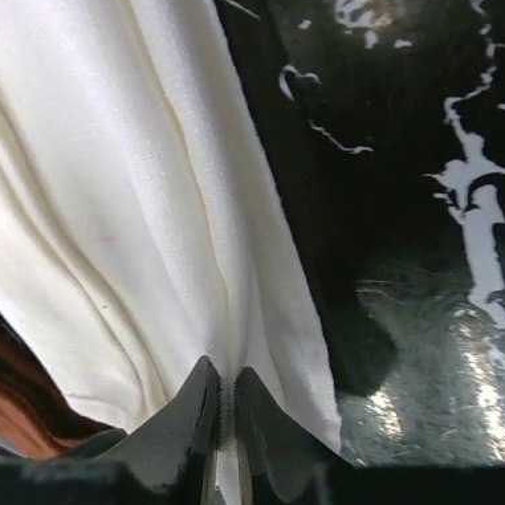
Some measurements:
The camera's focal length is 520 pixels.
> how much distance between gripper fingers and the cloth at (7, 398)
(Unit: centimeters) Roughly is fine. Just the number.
21
